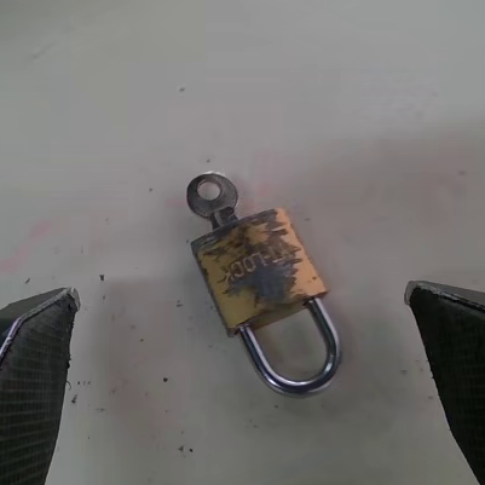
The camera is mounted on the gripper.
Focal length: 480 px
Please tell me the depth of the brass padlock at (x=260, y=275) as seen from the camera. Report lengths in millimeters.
105 mm
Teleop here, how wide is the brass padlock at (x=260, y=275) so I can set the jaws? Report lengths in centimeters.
2.2 cm
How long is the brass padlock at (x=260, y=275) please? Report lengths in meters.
0.058 m
